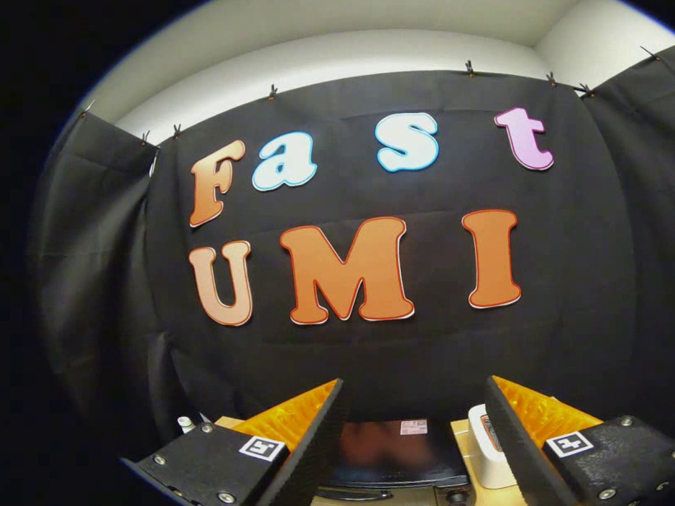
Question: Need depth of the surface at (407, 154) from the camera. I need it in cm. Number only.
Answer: 72.1

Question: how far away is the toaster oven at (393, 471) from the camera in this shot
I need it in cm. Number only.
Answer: 26.0

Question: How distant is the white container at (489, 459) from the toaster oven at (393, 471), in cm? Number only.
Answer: 15.7

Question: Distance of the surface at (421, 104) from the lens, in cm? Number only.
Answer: 73.9

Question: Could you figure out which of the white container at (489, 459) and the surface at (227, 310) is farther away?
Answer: surface at (227, 310)

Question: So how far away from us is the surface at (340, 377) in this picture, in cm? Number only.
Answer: 69.5

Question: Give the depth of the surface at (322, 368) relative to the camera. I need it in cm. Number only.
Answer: 71.3

